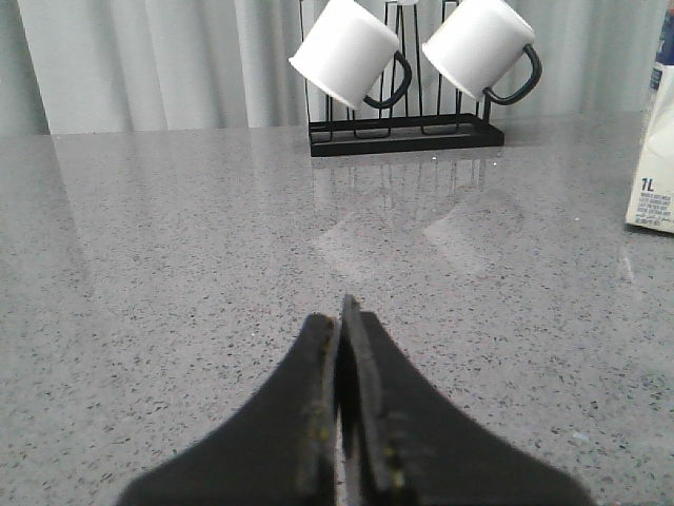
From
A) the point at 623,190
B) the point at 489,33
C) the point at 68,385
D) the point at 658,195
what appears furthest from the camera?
the point at 489,33

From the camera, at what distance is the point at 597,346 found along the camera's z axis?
0.830ft

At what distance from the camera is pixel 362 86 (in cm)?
54.9

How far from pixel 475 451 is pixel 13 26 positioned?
0.87 m

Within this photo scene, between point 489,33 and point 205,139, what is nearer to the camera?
point 489,33

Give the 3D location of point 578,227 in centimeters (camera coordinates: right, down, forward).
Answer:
(17.8, -0.2, 38.5)

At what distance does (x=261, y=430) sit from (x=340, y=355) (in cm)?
4.7

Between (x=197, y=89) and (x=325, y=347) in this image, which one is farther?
(x=197, y=89)

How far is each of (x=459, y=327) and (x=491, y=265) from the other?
3.05 inches

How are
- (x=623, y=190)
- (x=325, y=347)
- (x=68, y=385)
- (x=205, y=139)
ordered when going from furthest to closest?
1. (x=205, y=139)
2. (x=623, y=190)
3. (x=68, y=385)
4. (x=325, y=347)

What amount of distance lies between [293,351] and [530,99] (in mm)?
767

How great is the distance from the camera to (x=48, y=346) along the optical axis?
27.4 centimetres

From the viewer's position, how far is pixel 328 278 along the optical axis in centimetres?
32.6

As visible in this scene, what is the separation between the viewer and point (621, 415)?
0.690ft

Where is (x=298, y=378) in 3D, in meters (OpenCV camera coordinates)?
(-0.007, 0.025, 0.087)

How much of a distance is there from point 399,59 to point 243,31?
25.8cm

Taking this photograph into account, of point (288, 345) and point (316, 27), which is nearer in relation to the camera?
point (288, 345)

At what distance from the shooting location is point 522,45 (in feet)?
1.76

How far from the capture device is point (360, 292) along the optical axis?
309mm

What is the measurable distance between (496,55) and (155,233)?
0.38 meters

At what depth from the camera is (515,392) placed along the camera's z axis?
0.23 meters

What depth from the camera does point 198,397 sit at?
23.2 cm

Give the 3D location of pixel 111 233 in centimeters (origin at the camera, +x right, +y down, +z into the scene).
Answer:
(-18.0, 0.3, 41.2)
